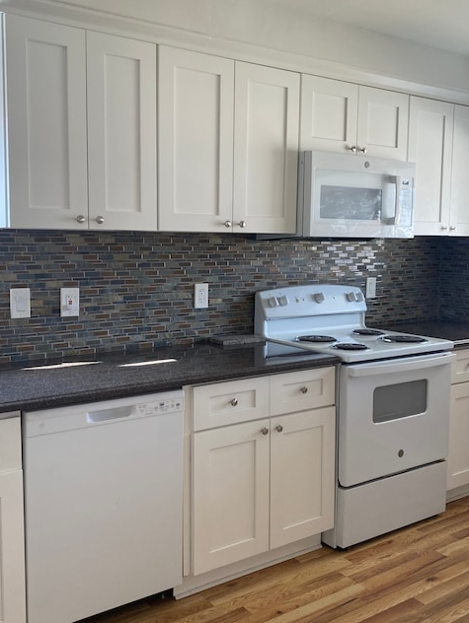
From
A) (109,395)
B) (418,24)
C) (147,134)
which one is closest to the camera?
(109,395)

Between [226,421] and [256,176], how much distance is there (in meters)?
1.09

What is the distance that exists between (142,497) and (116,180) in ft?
3.83

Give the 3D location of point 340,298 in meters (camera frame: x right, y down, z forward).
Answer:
(0.57, -0.07, 3.45)

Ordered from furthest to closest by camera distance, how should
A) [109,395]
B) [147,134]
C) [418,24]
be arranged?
[418,24] → [147,134] → [109,395]

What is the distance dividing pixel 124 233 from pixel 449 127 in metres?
1.97

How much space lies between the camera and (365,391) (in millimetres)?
2777

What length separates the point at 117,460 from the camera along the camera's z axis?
2130mm

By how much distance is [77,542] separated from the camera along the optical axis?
2069mm

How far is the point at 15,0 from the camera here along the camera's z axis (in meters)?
2.12

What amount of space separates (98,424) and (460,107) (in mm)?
2738

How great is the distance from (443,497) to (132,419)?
1824 millimetres

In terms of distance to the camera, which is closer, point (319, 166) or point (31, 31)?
point (31, 31)

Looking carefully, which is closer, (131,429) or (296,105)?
(131,429)

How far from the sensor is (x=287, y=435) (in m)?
2.59

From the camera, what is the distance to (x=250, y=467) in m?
2.49

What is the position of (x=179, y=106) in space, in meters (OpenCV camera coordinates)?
(-0.22, -0.82, 2.54)

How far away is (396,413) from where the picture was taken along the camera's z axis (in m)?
2.93

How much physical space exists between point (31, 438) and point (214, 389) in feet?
2.28

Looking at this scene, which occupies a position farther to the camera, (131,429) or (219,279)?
(219,279)

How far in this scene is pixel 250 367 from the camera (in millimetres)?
2450

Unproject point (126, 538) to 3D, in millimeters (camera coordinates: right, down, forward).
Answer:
(-369, 780, 2178)

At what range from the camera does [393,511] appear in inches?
117
